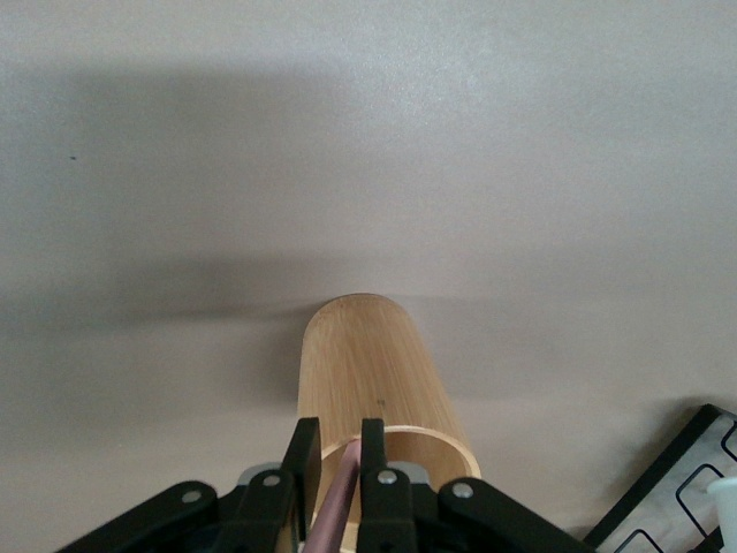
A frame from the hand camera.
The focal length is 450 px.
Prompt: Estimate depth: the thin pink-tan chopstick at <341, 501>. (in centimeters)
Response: 13.0 centimeters.

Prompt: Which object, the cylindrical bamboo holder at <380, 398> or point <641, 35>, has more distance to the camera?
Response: Point <641, 35>.

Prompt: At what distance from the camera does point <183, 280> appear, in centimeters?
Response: 27.6 centimeters.

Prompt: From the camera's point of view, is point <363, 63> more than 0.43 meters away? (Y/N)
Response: N.

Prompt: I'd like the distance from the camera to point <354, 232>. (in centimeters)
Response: 27.5 centimeters.

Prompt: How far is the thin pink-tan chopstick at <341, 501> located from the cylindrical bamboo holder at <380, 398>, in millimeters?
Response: 69 millimeters.

